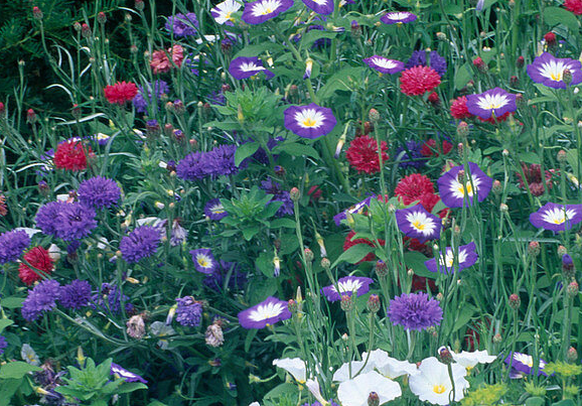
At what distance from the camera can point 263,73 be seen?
2511 mm

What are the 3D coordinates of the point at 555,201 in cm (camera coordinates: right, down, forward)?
(59, 0, 217)

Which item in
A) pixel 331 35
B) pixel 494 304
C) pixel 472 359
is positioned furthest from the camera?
pixel 331 35

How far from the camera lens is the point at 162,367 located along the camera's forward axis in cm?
235

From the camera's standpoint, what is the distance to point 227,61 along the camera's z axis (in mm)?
2769

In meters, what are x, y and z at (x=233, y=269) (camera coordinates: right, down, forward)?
(-0.13, 0.15, 2.27)

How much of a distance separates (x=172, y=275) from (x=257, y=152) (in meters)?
0.36

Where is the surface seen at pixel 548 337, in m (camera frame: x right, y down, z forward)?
(0.48, 0.25, 1.85)

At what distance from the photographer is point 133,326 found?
2037 mm

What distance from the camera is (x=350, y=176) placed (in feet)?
8.18

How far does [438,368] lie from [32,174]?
2.00m

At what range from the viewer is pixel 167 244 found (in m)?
2.24

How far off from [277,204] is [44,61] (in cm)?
183

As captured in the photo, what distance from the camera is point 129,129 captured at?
8.48ft

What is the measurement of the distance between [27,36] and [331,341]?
5.97ft

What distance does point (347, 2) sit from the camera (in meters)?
2.58

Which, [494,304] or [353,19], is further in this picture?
[353,19]

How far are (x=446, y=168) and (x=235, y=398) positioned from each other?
0.71 meters

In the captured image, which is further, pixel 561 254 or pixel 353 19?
pixel 353 19

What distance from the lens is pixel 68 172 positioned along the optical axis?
2.53m

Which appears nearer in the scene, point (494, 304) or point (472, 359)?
point (472, 359)

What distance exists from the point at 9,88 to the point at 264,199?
1.61m

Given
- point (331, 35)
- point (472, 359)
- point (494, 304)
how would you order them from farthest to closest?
point (331, 35)
point (494, 304)
point (472, 359)
